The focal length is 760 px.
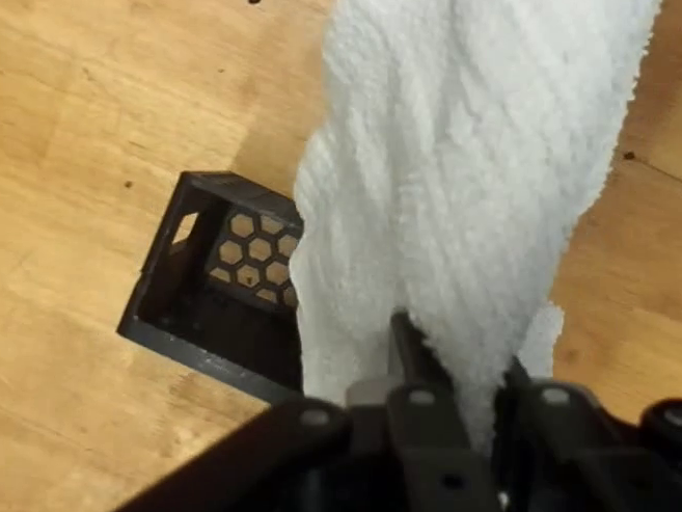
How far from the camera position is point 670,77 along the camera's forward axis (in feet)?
1.460

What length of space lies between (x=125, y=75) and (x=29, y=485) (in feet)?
0.867

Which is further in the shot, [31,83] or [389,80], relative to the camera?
[31,83]

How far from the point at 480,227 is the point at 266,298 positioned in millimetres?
316

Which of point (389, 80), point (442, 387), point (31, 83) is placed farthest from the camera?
point (31, 83)

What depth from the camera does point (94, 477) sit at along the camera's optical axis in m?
0.475

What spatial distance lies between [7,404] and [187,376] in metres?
0.116

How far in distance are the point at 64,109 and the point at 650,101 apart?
1.124 feet

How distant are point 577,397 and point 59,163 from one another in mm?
393

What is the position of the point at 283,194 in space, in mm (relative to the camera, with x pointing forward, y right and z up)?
(455, -35, 37)

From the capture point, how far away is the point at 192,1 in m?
0.442

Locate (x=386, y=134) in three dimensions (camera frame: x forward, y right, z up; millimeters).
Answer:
(162, 9, 26)

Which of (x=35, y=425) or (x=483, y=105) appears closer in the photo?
(x=483, y=105)

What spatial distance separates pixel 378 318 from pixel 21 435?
38.3 cm

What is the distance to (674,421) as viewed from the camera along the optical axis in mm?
122

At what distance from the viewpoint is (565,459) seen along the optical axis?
10.7 cm

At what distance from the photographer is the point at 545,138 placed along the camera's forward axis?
142 mm

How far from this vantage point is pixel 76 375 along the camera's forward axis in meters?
0.468

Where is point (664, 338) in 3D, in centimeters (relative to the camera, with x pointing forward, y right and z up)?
(46.5, 19.3, -4.9)

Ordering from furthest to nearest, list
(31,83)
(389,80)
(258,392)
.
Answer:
1. (31,83)
2. (258,392)
3. (389,80)

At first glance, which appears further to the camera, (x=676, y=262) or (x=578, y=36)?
(x=676, y=262)

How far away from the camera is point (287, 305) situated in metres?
0.452

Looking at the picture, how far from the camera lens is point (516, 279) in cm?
14.4
